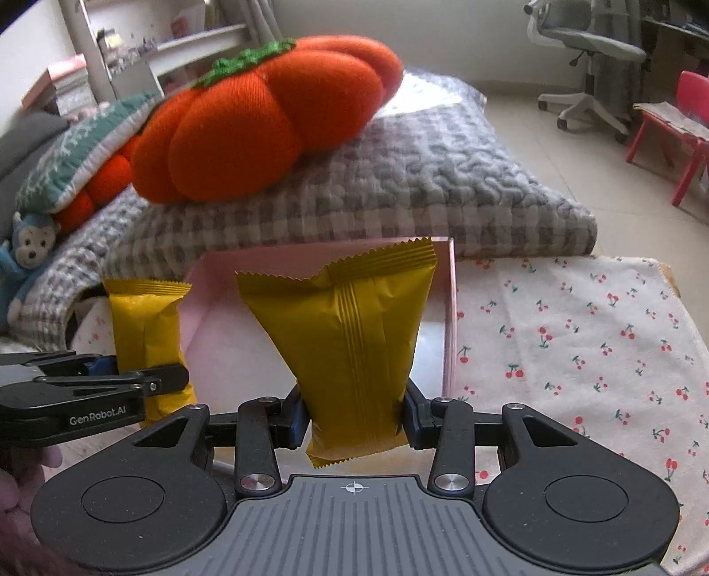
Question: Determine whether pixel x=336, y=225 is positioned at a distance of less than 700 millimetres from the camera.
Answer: yes

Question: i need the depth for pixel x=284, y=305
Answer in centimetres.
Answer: 9.9

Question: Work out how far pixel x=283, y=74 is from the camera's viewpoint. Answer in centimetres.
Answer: 26.1

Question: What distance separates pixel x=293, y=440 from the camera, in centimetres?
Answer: 8.9

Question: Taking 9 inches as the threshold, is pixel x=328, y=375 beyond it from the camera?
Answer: no

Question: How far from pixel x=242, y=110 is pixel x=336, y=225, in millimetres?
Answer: 145

